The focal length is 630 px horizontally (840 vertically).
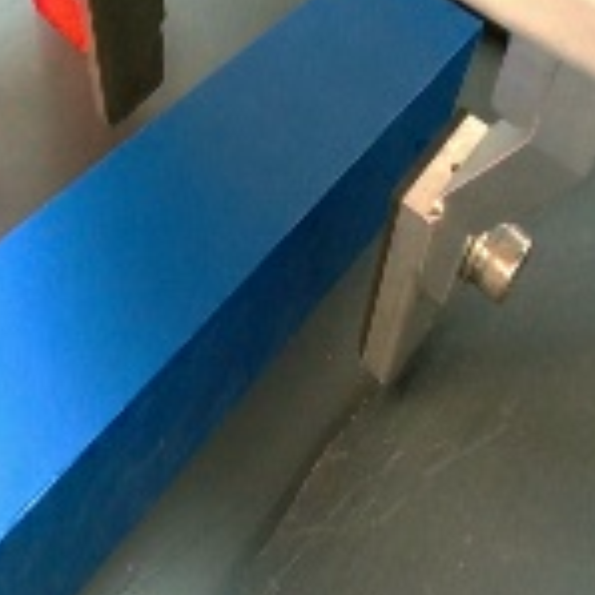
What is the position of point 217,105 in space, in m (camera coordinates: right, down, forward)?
(-0.018, -0.033, 0.142)

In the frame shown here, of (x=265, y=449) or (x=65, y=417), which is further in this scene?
(x=265, y=449)

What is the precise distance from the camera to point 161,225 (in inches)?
4.78

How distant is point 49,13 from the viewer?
0.206 m

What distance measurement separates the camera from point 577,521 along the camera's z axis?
0.095 meters

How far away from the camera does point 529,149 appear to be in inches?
3.71

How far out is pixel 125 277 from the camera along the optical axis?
11.4 cm

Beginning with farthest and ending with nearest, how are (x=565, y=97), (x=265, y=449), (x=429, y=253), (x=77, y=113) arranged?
(x=77, y=113)
(x=265, y=449)
(x=429, y=253)
(x=565, y=97)

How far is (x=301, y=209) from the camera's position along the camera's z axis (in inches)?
5.13

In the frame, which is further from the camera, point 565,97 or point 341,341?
point 341,341

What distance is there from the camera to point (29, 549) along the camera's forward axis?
0.095 meters

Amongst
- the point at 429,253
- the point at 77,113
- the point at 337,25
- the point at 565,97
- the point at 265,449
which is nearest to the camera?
the point at 565,97

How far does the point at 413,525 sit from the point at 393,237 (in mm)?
38

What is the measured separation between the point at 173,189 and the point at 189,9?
11.5cm

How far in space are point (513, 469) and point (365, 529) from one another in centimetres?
2.6

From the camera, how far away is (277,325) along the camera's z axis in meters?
0.147

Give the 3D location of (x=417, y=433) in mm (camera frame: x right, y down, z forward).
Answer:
(23, 20, 126)

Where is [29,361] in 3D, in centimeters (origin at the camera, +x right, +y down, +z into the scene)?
(-4.6, 0.8, 10.1)

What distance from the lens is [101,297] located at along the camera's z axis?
0.111 m

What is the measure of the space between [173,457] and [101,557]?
0.070 feet

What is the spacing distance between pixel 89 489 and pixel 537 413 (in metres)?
0.079

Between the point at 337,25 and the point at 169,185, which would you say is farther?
the point at 337,25

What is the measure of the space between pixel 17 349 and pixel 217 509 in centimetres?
5.3
